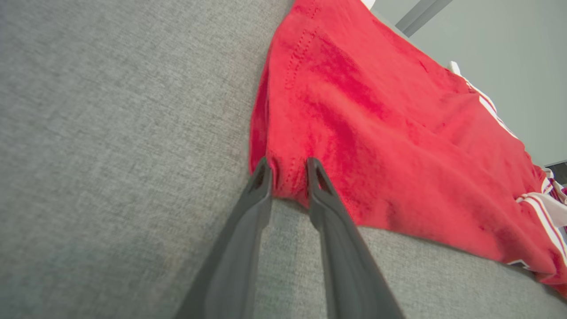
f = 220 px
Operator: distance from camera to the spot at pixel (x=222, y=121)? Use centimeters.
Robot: 10.1 centimeters.
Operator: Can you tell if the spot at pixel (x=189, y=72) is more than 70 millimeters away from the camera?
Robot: Yes.
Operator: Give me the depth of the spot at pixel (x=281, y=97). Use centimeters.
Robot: 11.5 centimeters.
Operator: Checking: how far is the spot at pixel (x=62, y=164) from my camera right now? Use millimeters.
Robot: 70 millimeters.
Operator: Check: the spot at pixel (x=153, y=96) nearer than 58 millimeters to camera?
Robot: No.
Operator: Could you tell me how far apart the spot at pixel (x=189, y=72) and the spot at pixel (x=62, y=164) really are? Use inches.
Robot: 2.4 inches.
